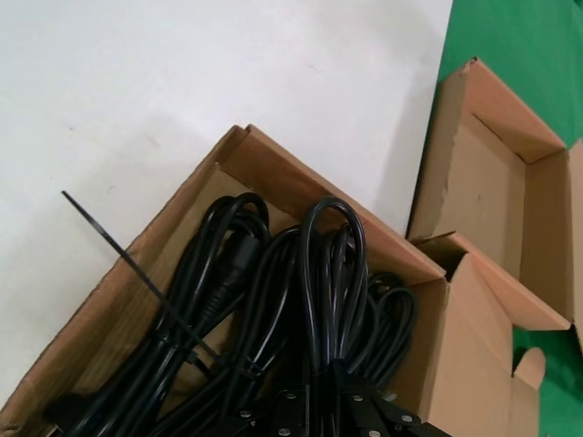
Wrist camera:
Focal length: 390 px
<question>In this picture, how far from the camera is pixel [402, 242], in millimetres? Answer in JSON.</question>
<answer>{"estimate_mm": 267}</answer>
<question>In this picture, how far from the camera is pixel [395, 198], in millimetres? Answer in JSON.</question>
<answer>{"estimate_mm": 356}</answer>
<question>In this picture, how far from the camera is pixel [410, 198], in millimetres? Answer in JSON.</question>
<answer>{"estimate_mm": 366}</answer>
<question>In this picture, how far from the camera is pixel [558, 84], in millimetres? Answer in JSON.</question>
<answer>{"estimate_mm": 644}</answer>
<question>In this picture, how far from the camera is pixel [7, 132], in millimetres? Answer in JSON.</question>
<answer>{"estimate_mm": 211}</answer>
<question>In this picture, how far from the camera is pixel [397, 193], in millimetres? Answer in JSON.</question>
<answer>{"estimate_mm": 360}</answer>
